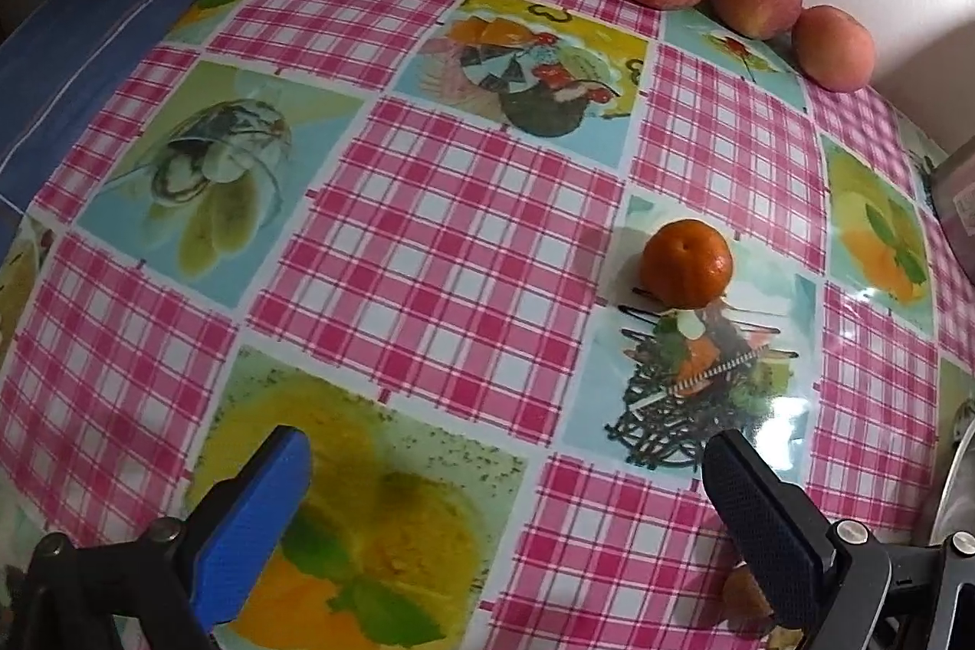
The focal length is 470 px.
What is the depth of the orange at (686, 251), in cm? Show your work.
Real size: about 3.6 cm
Edge pixels: (686, 218), (686, 309)
Size in pixels = 309 - 218 = 91 px
Depth = focal length * real size / size in pixels = 470 * 3.6 / 91 = 18.6 cm
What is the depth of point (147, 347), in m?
0.150
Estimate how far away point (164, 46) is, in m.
0.207
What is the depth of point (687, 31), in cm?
27.6
